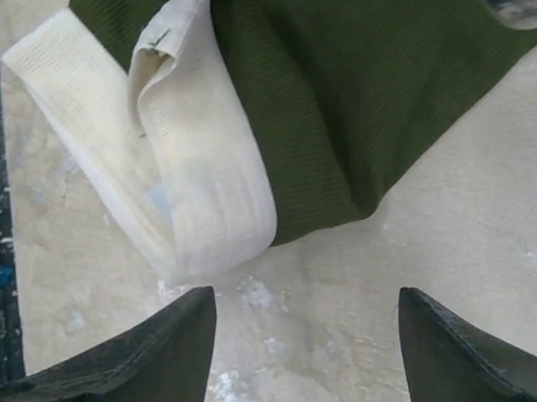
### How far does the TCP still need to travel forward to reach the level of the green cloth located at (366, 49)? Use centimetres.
The green cloth located at (366, 49) is 11.4 cm ahead.

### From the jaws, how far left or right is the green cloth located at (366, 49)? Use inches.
I'd say 1.0 in right.

